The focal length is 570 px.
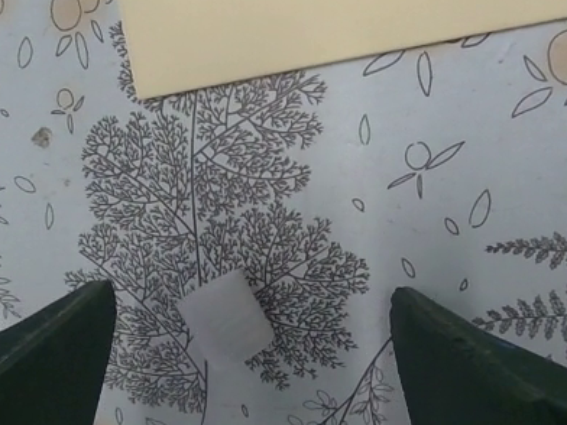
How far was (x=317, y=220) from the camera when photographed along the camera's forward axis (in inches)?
6.06

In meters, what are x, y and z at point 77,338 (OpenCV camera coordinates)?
(-0.043, 0.027, 0.116)

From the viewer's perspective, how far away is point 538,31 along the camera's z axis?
138mm

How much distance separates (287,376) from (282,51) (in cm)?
9.0

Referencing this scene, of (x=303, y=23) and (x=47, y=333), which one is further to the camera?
(x=303, y=23)

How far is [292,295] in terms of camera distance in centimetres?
15.9

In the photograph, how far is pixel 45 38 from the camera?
6.30 inches

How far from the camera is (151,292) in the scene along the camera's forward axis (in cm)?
16.6

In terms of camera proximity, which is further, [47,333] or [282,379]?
[282,379]

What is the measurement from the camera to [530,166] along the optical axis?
142 mm

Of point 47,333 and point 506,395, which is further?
point 47,333

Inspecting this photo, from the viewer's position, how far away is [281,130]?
0.499 ft

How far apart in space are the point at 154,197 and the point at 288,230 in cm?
4.0

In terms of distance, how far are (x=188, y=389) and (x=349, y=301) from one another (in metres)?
0.057

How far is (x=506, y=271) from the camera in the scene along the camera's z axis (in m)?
0.147

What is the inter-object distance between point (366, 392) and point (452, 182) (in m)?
0.063

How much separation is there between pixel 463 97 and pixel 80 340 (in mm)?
107

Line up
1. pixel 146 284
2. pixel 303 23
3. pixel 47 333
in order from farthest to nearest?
1. pixel 146 284
2. pixel 303 23
3. pixel 47 333

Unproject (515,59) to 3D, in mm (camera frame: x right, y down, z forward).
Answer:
(56, -36, 139)

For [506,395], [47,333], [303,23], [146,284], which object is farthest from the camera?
[146,284]

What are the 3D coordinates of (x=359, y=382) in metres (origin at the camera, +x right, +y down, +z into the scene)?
(0.021, 0.048, 0.159)

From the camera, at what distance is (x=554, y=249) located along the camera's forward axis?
14.4 cm

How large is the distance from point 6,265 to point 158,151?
0.210 feet
